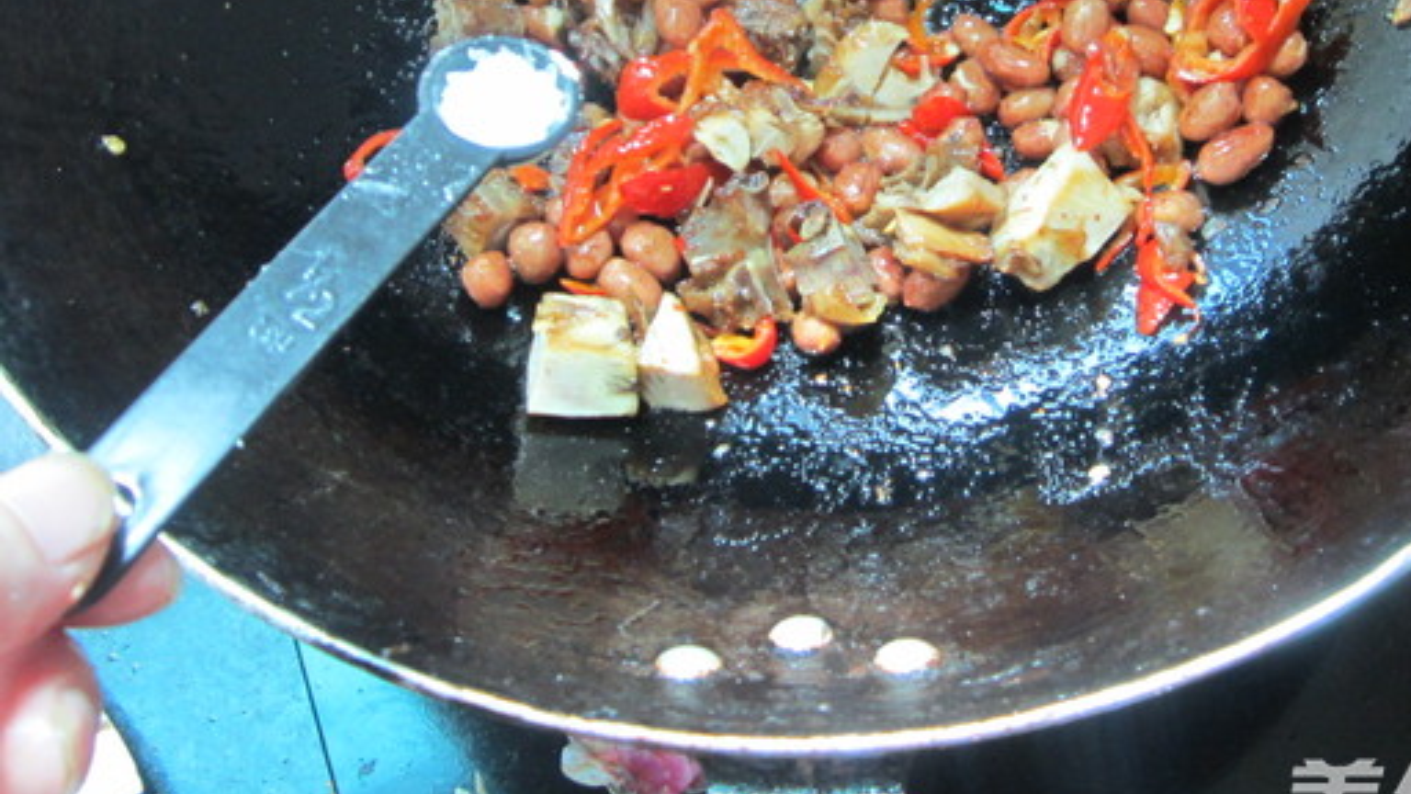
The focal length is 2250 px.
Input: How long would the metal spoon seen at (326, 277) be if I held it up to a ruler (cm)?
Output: 11.1 centimeters.
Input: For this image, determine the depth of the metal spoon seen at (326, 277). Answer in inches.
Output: 13.6 inches.
